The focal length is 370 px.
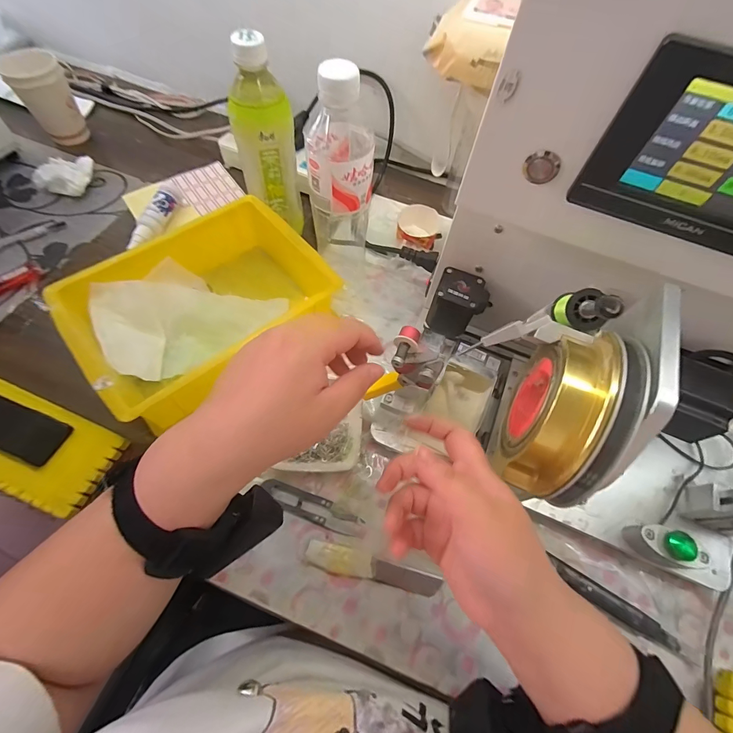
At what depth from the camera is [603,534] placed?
340 mm

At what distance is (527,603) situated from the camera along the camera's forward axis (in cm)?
18.8

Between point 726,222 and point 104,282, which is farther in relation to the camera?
point 104,282

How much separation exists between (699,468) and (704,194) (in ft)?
0.960

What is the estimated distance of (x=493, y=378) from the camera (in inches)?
14.19

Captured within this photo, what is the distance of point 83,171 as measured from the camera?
514 mm

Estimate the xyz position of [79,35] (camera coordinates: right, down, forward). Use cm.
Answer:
(-55.6, -64.2, 70.0)

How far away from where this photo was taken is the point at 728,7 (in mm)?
148

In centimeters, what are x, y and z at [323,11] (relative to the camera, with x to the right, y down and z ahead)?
(-5.9, -48.8, 49.5)

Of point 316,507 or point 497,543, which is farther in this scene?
point 316,507

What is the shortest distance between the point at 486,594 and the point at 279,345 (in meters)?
0.178

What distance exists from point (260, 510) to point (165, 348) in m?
0.231

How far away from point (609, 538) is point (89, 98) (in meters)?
0.938

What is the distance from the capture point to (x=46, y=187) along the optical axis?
508 mm

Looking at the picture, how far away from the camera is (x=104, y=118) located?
605 mm

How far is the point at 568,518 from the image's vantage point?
0.343 m

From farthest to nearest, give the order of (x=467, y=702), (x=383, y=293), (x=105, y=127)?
(x=105, y=127) → (x=383, y=293) → (x=467, y=702)

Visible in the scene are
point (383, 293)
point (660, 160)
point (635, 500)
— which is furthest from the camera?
point (383, 293)

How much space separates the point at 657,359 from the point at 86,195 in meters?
0.684

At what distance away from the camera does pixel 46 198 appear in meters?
0.516

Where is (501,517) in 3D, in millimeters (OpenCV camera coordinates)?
(70, 78, 191)

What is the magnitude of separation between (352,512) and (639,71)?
363 mm
